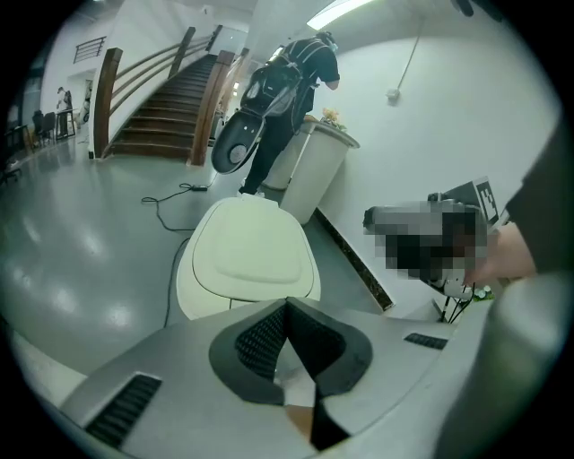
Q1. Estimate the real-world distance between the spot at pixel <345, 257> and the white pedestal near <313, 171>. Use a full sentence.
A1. The 3D distance between the spot at pixel <345, 257> and the white pedestal near <313, 171> comes to 73.6 centimetres.

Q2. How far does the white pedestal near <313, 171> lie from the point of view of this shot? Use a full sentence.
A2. The estimated depth of the white pedestal near <313, 171> from the camera is 90.4 centimetres.

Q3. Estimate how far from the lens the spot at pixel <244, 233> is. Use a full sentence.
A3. The distance from the camera to the spot at pixel <244, 233> is 22.1 centimetres.

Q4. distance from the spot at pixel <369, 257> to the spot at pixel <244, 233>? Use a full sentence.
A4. The spot at pixel <369, 257> and the spot at pixel <244, 233> are 100.7 centimetres apart.

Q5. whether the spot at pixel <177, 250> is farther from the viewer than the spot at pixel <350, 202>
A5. Nope.

